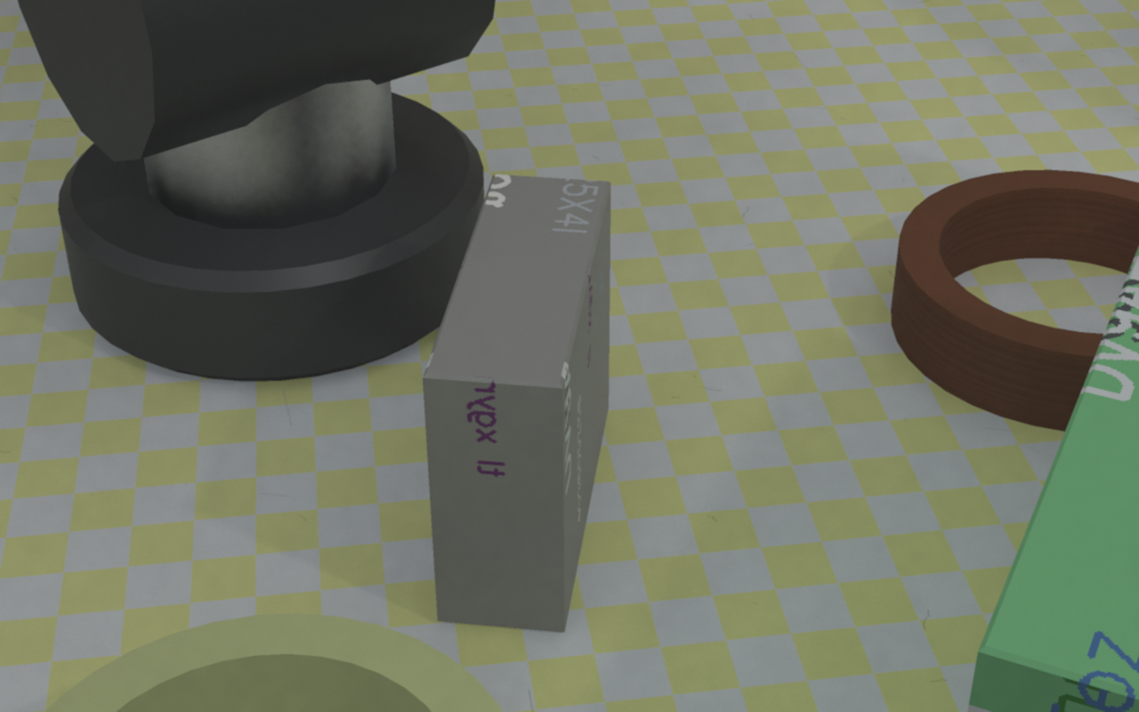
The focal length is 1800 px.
The camera sees the box at 520,403 at a depth of 37 cm.
The camera sees point 1027,685 at a depth of 26 cm.
The camera sees point 310,33 at a depth of 44 cm.
The camera sees point 94,173 at a depth of 51 cm.
